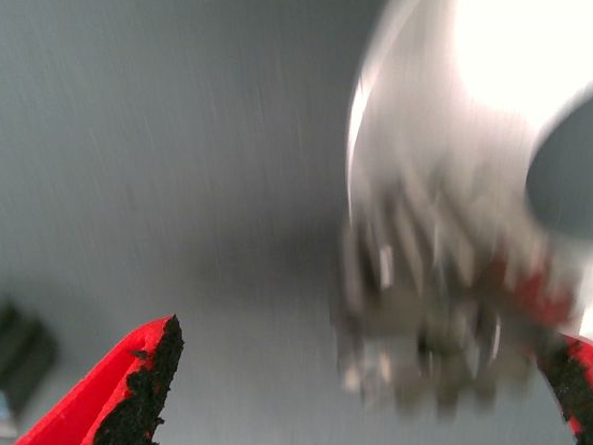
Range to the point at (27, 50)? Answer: 9.4 centimetres
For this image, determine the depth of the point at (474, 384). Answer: 8.1 centimetres
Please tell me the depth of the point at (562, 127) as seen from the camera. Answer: 9.9 centimetres
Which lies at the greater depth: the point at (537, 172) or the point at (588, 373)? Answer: The point at (537, 172)
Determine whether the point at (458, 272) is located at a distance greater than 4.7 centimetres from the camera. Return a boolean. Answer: True
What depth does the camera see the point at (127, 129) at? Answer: 10.2 centimetres
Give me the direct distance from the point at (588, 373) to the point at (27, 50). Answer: 13.2 centimetres
